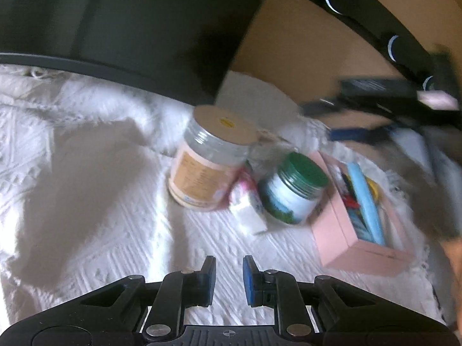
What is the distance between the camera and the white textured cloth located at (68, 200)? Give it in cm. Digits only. 19.4
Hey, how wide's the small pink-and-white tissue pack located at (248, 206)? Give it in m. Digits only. 0.037
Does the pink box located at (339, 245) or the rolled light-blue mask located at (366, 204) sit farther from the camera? rolled light-blue mask
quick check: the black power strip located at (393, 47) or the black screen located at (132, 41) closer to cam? black screen
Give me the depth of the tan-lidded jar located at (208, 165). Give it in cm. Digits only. 22.6
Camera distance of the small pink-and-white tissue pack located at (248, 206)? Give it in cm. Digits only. 24.6
